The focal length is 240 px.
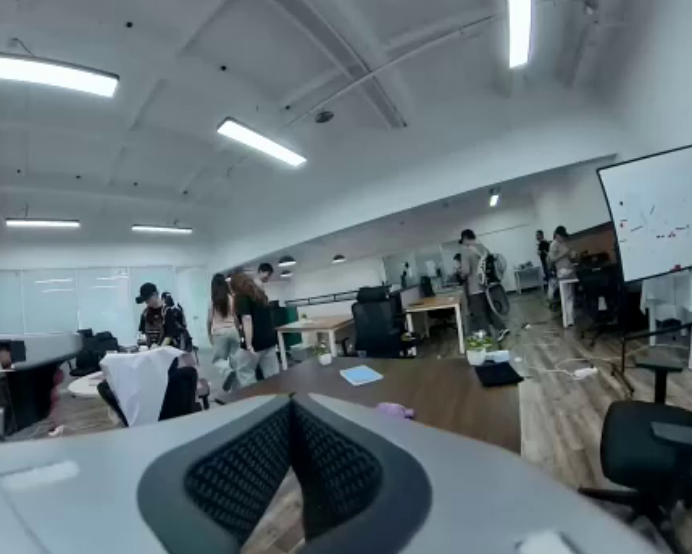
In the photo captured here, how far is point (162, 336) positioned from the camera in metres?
1.947

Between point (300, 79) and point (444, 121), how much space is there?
198.7 centimetres

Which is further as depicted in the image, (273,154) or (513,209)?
(513,209)

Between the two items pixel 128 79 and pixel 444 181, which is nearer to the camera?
pixel 128 79

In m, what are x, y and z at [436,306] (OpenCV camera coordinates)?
(1.242, 0.393, 3.334)

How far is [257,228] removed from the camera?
4.781 metres

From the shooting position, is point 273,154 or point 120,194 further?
point 120,194

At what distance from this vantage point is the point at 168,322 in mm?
2025

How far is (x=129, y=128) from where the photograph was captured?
2119 mm

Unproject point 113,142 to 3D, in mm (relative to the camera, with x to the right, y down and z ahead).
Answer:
(-3166, -1946, 2196)

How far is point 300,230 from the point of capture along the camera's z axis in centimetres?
426.6

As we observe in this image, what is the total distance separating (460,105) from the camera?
289.5 cm

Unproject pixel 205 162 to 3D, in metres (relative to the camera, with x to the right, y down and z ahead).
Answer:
(-2.331, -1.998, 3.483)

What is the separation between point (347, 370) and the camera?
1.262m

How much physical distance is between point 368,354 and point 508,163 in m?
2.858

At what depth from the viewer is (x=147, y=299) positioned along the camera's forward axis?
189.7 cm

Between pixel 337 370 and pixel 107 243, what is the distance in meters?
5.476

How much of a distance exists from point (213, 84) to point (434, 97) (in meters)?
2.816

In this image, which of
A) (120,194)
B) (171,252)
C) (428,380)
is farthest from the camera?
(171,252)

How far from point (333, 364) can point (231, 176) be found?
4.242 metres

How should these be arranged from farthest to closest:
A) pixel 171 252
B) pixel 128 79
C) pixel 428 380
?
pixel 171 252
pixel 128 79
pixel 428 380

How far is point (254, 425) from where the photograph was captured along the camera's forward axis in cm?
7.6

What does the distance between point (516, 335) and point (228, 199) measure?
6114mm
